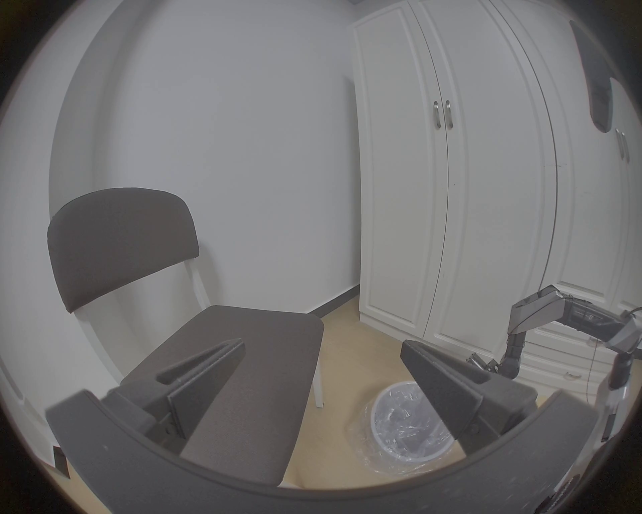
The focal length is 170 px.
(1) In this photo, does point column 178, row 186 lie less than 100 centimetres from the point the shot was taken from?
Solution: Yes
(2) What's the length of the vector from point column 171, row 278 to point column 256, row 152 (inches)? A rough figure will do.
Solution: 23 inches
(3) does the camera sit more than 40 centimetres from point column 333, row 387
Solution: Yes
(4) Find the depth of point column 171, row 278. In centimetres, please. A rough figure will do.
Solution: 50 centimetres
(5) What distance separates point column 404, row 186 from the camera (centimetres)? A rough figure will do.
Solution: 64 centimetres
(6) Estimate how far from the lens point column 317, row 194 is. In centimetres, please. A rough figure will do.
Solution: 88 centimetres
